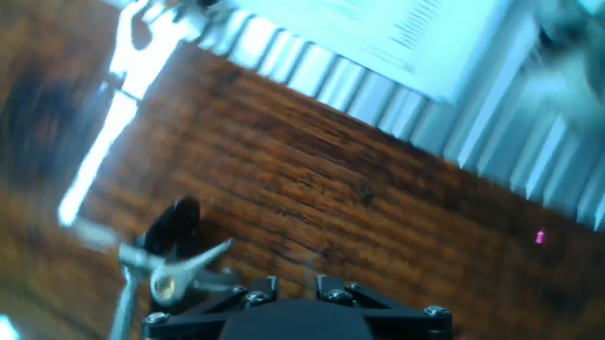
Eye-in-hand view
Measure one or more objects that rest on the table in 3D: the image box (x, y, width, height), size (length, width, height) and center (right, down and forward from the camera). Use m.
- black plastic part: [143, 196, 57, 63], [0.062, 0.016, 0.131], [-0.120, 0.060, 0.431] m

